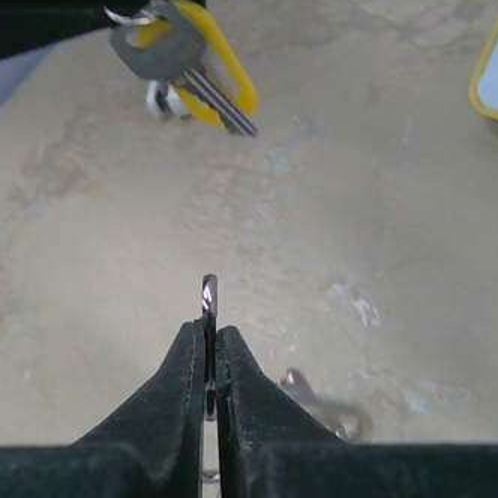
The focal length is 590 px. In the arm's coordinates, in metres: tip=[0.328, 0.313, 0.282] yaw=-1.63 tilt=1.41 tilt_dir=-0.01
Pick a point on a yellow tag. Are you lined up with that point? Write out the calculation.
Yellow tag: at (242, 93)
Going straight down, the gripper lands at: (360, 496)
Offset right in the image: about 0.014 m (measured in the arm's xy plane; from this camera angle, the point appears left of the landing spot)
Offset up in the image: about 0.075 m
Image right, in the arm's axes = (cos(yaw), sin(yaw)) = (cos(-1.63), sin(-1.63)) = (-0.059, -0.998)
Image up, in the arm's axes = (-sin(yaw), cos(yaw)) = (0.998, -0.059)
Move = offset right * image right + offset up * image up = 0.014 * (-0.059, -0.998) + 0.075 * (0.998, -0.059) = (0.074, -0.018) m
Target = tip + move = (0.328, 0.313) + (0.074, -0.018) = (0.402, 0.295) m
Length of the move = sqrt(0.074^2 + (-0.018)^2) = 0.076 m
Lined up (within 0.02 m)? 0.076 >= 0.02, so no
